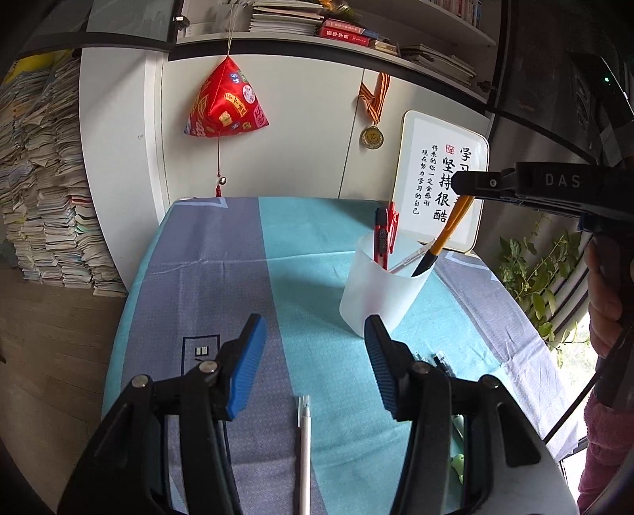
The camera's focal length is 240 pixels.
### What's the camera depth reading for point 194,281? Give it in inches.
Roughly 10.6 inches

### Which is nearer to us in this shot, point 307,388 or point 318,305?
Point 307,388

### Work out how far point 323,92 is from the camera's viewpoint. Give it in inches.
Roughly 20.4 inches

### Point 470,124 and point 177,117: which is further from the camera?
Point 470,124

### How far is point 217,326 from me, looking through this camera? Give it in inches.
Roughly 9.0 inches

